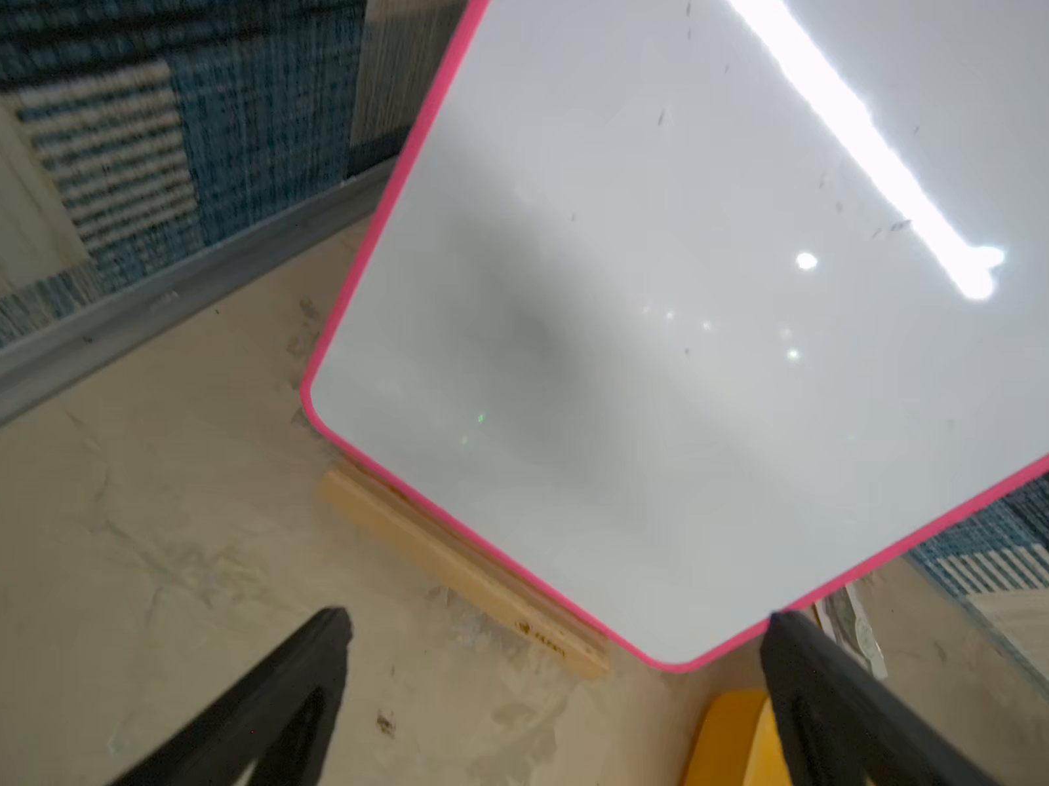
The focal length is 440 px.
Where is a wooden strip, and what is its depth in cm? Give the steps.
Position in the image: (460, 565)
Edges: (328, 472), (607, 668)
Size in the image = √((607 - 328)² + (668 - 472)²) = 341 px
Real size ≈ 18.7 cm
Distance = focal length · real size / size in the image = 440 · 18.7 / 341 = 24.1 cm
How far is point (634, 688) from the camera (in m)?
0.313
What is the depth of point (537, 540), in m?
0.245
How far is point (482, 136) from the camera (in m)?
0.170
